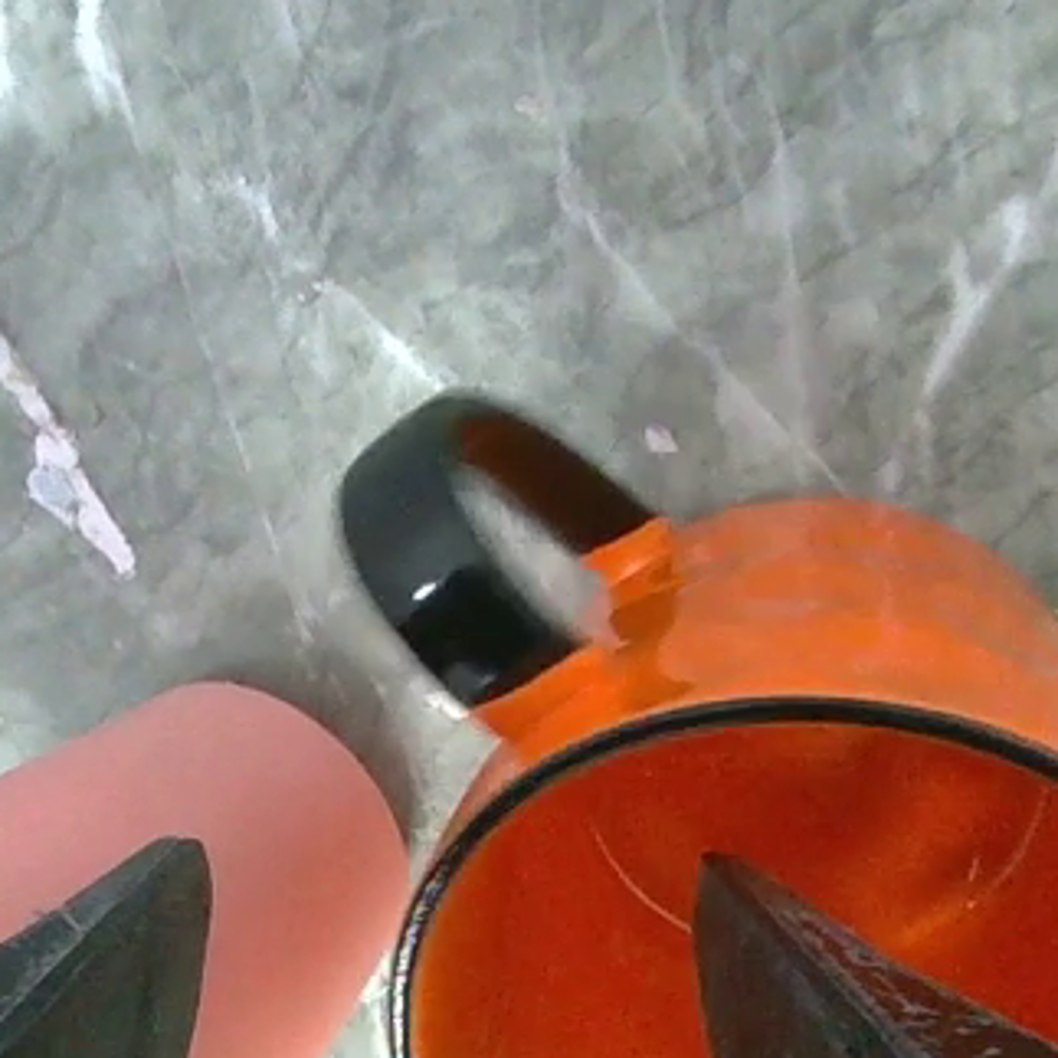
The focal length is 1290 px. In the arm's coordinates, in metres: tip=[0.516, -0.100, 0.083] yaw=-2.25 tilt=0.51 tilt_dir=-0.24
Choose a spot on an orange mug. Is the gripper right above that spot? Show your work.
Orange mug: at (830, 692)
Spot straight below the gripper: (469, 871)
Offset right in the picture ≈ 0.037 m
Offset up in the picture ≈ 0.032 m
Picture right, in the arm's axes = (cos(yaw), sin(yaw)) = (cos(-2.25), sin(-2.25)) = (-0.628, -0.778)
Picture up, in the arm's axes = (-sin(yaw), cos(yaw)) = (0.778, -0.628)
Move = offset right · picture right + offset up · picture up = 0.037 · (-0.628, -0.778) + 0.032 · (0.778, -0.628) = (0.002, -0.049) m
Goal = tip + move = (0.516, -0.100) + (0.002, -0.049) = (0.518, -0.149) m
Length of the move = √(0.002² + (-0.049)²) = 0.049 m
Lined up (within 0.02 m)? 0.049 ≥ 0.02, so no
